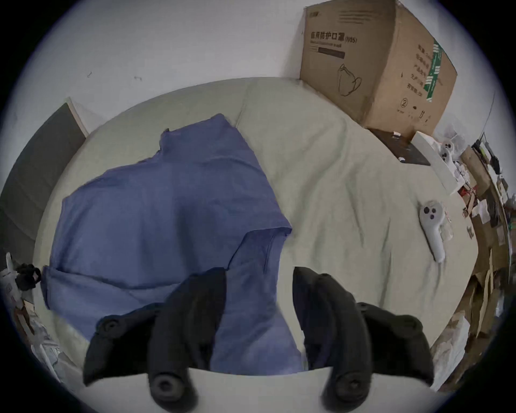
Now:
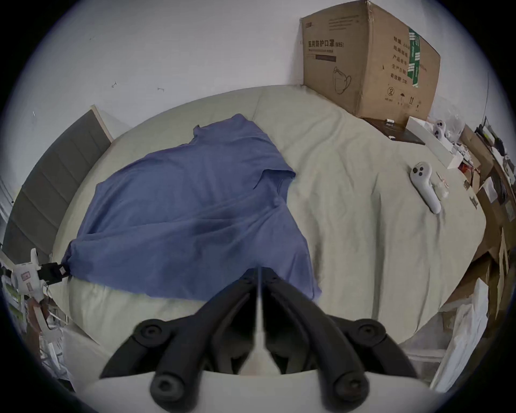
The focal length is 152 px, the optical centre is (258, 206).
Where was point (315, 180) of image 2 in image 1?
[318, 236]
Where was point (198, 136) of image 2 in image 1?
[163, 149]
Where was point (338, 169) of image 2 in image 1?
[346, 216]
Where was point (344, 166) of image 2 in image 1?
[354, 210]
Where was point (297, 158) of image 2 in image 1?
[294, 196]
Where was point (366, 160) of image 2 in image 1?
[378, 198]
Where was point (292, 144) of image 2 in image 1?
[287, 169]
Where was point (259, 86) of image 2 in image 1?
[249, 78]
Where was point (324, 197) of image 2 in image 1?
[327, 264]
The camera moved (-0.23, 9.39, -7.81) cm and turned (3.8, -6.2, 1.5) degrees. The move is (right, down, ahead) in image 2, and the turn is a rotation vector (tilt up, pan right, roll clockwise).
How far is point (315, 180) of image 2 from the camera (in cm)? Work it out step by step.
Same point in image 1: (318, 236)
Lens distortion: small
Corrected for the turn = (318, 236) rotated by (-3.8, 6.2, -1.5) degrees = (340, 247)
Parallax in y = 247 - 180 = 67 px
Pixels from centre = 247 - 206 = 41 px
Depth = (focal length * move down - pixels from centre * move ahead) / parallax = (152 * 9.39 - 41 * (-7.81)) / 67 = (1427.28 - (-320.21)) / 67 = 1747.49 / 67 = 26.1 cm
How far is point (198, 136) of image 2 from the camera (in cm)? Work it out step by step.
Same point in image 1: (163, 149)
Lens distortion: too large to triangulate
Depth by eye ~ 36.5 cm
